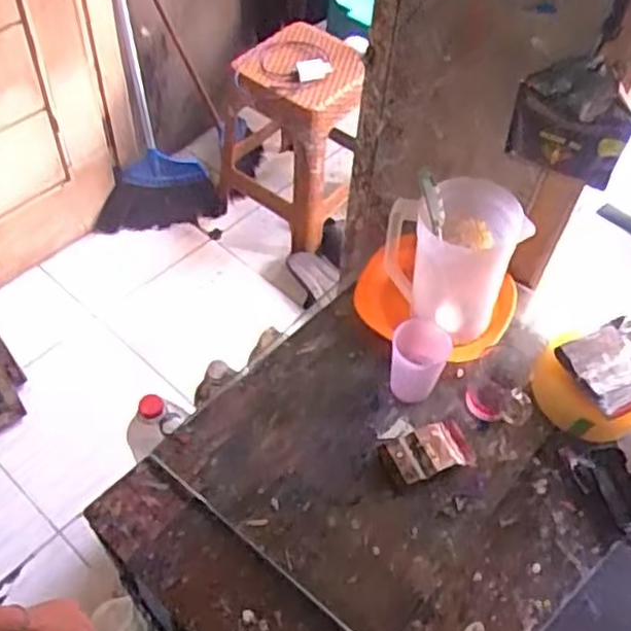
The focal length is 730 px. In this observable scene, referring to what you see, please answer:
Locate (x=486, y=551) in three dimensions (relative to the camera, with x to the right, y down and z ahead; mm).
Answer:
(213, 294, 917)

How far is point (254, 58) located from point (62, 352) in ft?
3.15

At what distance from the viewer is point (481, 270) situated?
984 millimetres

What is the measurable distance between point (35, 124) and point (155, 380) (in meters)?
0.74

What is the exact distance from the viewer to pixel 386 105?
1.17 meters

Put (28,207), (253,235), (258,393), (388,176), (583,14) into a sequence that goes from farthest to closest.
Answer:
(253,235) → (28,207) → (388,176) → (258,393) → (583,14)

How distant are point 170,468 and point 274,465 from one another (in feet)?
0.46

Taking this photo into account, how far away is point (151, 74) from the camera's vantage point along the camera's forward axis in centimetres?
237.4

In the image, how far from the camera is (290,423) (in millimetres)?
1016

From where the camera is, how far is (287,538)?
2.985ft

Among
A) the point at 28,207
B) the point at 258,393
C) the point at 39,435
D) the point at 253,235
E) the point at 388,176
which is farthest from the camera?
the point at 253,235

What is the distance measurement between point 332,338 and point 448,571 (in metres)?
0.37

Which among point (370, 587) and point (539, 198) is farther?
point (539, 198)

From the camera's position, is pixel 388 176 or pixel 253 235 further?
pixel 253 235

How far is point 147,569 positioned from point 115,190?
5.289 ft

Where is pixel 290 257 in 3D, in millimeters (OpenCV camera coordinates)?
(-74, -171, 2162)

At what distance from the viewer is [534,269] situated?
114.1cm

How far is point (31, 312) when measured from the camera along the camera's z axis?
81.12 inches

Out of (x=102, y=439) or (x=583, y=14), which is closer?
(x=583, y=14)

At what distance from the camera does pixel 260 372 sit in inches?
42.31

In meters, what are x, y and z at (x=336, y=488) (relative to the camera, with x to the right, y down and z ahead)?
(0.027, 0.225, 0.949)

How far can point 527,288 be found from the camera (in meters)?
1.18

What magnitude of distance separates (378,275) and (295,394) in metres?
0.23
